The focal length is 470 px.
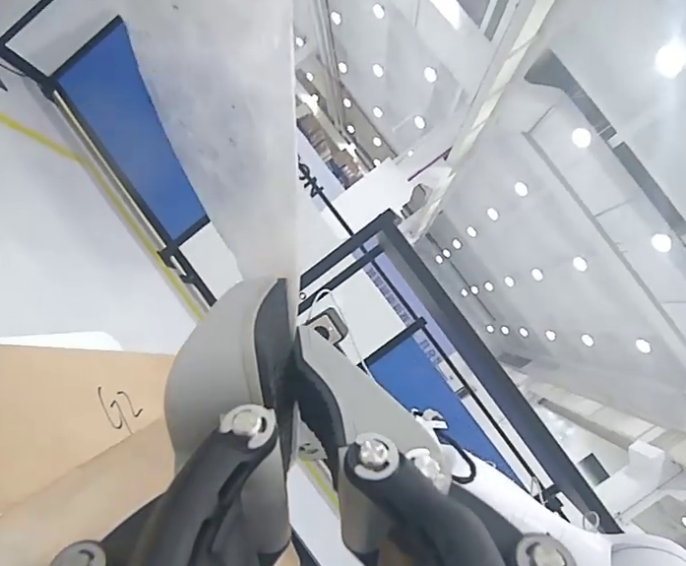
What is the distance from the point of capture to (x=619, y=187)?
4728 millimetres

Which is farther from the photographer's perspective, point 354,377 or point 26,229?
point 26,229

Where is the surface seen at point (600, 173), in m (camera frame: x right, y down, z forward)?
(2.554, -1.079, 4.812)

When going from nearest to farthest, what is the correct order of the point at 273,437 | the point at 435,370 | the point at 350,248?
the point at 273,437
the point at 350,248
the point at 435,370

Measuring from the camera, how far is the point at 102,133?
10.792 ft

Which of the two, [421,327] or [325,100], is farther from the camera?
[325,100]

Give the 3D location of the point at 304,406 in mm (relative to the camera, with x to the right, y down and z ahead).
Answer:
(-10, 30, 115)

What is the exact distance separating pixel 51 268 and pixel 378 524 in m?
2.237

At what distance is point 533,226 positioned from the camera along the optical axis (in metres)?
5.845

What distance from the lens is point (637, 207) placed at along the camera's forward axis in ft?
15.325

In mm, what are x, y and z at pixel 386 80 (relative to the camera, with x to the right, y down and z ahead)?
(531, -2493, 6042)

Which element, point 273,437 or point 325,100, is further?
point 325,100

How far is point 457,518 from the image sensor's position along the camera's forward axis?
7.4 centimetres

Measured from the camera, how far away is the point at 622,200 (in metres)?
4.758

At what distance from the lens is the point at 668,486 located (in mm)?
5296

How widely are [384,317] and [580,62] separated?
3176 millimetres

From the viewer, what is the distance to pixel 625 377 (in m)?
5.933

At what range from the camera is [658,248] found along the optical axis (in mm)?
4704

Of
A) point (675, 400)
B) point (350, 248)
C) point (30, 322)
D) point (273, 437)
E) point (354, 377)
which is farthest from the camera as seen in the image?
point (675, 400)

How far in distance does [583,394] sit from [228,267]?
16.750ft

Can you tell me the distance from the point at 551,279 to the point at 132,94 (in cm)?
507.4

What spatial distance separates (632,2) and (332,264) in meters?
4.338

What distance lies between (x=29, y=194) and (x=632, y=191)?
495.0cm
